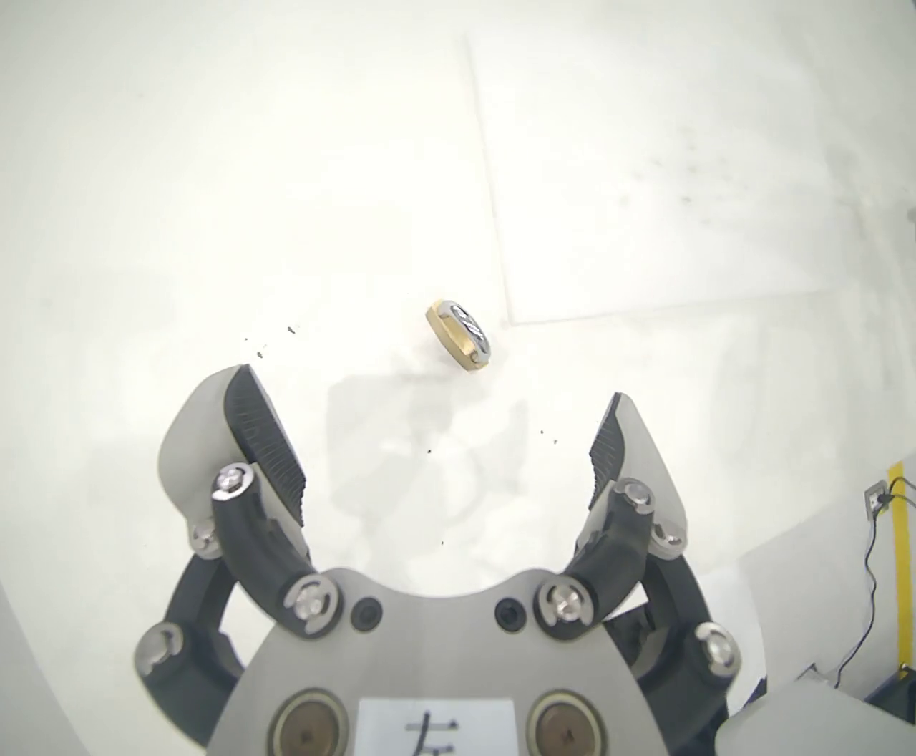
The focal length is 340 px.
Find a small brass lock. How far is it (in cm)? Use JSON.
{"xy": [459, 338], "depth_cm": 19.1}
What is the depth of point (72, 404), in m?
0.196
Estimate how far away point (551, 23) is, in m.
0.228
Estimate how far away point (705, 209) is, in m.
0.250
